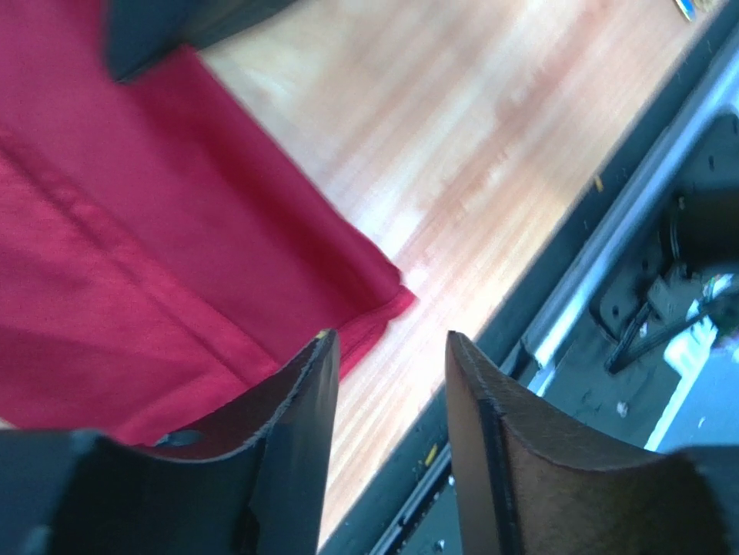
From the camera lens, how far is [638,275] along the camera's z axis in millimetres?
324

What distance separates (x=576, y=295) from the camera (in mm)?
311

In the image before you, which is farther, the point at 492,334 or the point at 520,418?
the point at 492,334

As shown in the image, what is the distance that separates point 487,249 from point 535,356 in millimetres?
73

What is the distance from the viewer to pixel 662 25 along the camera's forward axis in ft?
1.12

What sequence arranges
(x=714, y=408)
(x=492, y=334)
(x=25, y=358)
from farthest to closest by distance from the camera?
(x=714, y=408), (x=492, y=334), (x=25, y=358)

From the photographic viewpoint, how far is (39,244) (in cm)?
20.7

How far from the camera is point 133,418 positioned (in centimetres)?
22.1

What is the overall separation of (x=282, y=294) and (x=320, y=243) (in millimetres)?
31

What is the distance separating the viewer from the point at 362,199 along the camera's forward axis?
0.26 m

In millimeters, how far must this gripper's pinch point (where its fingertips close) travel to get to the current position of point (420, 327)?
126

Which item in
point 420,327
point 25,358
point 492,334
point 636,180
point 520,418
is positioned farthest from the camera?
point 636,180

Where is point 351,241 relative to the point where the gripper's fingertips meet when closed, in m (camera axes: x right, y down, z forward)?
(-0.016, -0.039, 0.107)

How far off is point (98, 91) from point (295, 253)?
0.351 feet

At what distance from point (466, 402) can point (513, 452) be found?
0.03 meters

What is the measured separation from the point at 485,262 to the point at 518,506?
23.5 cm

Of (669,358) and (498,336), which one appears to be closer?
(498,336)

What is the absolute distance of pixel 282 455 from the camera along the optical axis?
7.5 cm

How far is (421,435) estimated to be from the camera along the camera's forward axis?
0.27m

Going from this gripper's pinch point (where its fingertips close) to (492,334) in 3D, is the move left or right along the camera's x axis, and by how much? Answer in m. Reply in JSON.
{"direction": "right", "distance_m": 0.066}

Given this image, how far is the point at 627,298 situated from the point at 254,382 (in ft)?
0.79

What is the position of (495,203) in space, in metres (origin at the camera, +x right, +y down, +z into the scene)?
(0.074, -0.044, 0.290)

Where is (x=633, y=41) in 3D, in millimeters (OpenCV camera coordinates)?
(181, -161, 331)

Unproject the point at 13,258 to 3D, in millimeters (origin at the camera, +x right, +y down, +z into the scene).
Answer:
(-141, -7, 204)

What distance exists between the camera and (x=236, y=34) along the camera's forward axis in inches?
9.24

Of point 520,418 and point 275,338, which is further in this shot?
point 275,338

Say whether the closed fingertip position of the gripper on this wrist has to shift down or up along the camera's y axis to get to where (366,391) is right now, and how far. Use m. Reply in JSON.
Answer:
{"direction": "down", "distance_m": 0.039}
